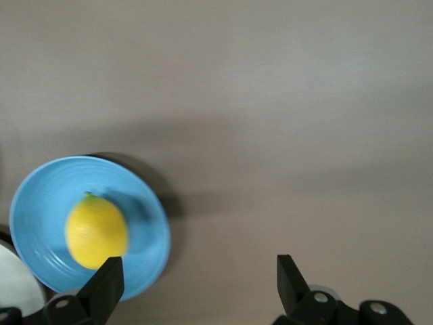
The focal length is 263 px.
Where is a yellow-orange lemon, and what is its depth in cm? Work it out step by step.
Pixel: (97, 232)
Edge pixels: (71, 211), (120, 255)
Apparent size = sqrt((120 - 71)^2 + (255 - 211)^2) = 66 px
True size ≈ 7.4 cm
Depth = focal length * true size / apparent size = 263 * 7.4 / 66 = 29.5 cm
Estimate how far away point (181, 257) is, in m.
0.355
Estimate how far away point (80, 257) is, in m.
0.289
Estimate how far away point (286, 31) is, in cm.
28.9
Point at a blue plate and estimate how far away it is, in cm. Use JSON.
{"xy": [47, 196], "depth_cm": 33.1}
